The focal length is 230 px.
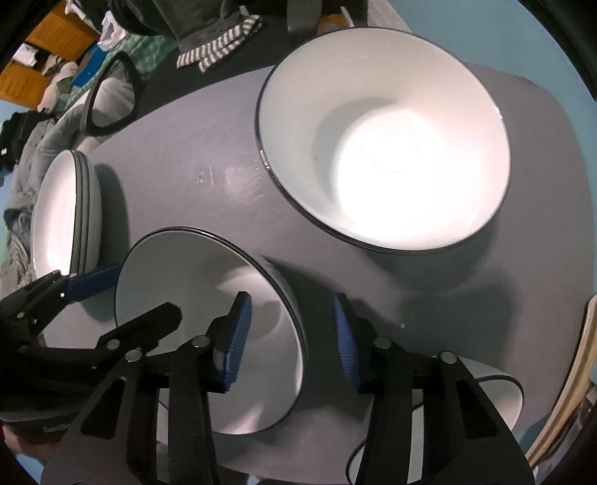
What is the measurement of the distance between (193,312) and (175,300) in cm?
1.6

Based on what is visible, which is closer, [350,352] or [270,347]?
[350,352]

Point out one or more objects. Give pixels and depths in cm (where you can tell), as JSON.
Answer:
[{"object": "larger ribbed bowl", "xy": [384, 149], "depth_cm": 11.8}, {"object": "small bowl", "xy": [493, 396]}]

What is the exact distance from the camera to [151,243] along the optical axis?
0.099 metres

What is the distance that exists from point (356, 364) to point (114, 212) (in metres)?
0.231

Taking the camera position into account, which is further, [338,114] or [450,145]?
[338,114]

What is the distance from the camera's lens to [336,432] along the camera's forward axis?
0.127 m

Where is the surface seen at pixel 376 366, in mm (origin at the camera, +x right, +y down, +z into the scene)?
(31, 44, 68)

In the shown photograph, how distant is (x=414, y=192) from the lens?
111mm

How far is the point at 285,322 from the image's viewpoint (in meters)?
0.136

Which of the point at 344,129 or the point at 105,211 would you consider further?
the point at 105,211

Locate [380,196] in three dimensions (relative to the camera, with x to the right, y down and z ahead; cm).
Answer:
(5.0, -2.5, 11.8)

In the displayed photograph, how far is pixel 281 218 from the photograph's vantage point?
0.452 ft

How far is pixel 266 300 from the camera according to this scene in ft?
0.457

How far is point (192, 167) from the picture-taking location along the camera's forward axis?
15.3cm

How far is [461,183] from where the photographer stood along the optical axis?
80mm

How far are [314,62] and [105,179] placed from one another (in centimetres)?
23.0
